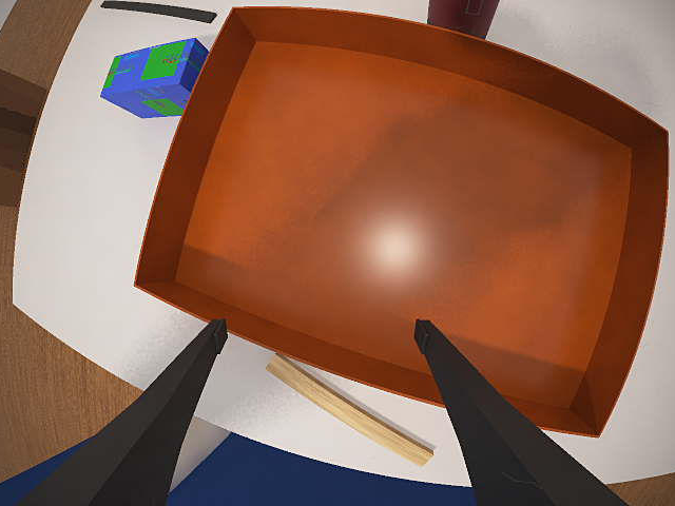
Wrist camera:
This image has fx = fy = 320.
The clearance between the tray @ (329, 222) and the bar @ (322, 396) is 18 millimeters.
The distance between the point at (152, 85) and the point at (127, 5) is 240 millimeters.
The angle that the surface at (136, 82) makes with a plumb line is 89°.
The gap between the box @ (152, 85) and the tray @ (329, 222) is 5 millimeters.
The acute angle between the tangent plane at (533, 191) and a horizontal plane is 0°.
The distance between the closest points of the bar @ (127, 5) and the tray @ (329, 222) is 63 millimeters.
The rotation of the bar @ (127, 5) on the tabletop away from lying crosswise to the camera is 31°.
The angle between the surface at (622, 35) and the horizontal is 0°.
